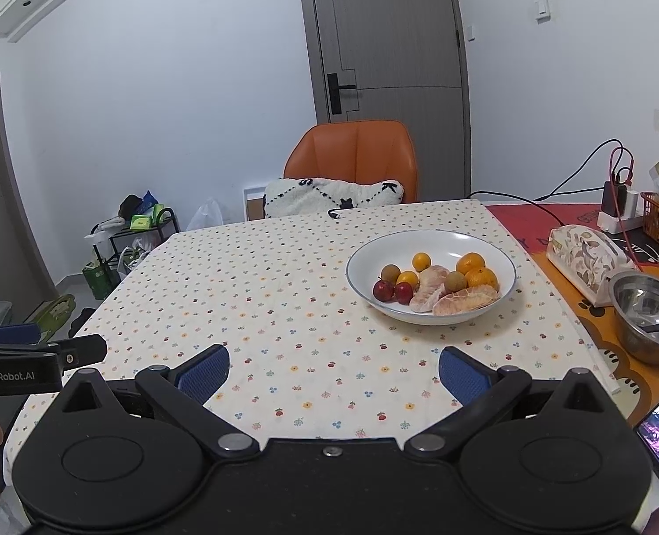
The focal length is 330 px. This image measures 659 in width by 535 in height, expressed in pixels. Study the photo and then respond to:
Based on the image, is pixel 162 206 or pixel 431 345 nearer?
pixel 431 345

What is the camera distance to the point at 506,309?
1.119 ft

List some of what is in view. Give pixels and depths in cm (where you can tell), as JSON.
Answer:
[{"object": "patterned tissue box", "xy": [587, 256], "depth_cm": 32.1}, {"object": "orange chair", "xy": [356, 160], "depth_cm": 108.9}, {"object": "steel bowl", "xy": [644, 318]}, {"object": "white bowl", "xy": [367, 261], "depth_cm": 42.9}]

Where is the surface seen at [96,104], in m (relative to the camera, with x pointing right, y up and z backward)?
(-1.552, 1.090, -1.574)

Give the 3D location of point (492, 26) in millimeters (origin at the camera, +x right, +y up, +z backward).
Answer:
(746, 1117, -1065)

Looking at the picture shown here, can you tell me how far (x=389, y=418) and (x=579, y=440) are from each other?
219mm

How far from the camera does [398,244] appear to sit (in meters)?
0.454

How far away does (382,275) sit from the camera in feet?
1.324

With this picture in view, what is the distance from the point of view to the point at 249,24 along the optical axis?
1.417m

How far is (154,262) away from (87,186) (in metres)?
1.973

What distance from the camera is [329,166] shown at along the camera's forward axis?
3.629 ft

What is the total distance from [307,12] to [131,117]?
1.237 metres

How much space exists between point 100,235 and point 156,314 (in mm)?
1847

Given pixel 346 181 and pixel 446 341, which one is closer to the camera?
pixel 446 341

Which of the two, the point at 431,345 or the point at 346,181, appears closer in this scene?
the point at 431,345

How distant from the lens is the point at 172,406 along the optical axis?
6.6 cm

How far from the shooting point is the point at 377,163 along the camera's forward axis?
1.039m

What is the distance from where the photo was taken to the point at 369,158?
3.461ft
